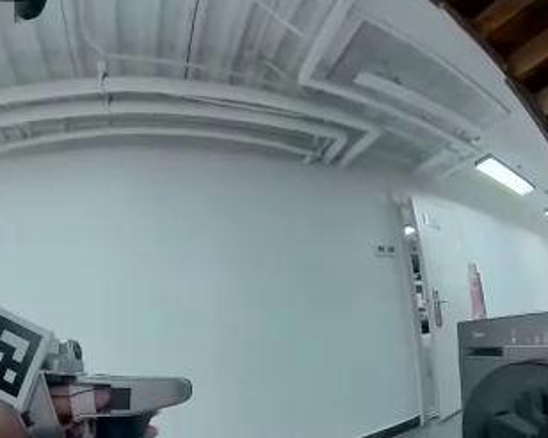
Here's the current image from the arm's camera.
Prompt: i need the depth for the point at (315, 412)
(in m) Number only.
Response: 1.38

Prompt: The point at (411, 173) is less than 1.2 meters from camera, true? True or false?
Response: false

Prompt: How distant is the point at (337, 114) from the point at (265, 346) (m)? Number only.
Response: 1.55

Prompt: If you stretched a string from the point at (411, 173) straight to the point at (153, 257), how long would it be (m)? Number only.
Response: 2.43

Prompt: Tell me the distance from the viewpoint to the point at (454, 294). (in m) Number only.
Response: 2.06

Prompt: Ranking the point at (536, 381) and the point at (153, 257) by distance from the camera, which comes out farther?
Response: point at (153, 257)

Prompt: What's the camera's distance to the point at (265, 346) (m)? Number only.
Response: 1.49

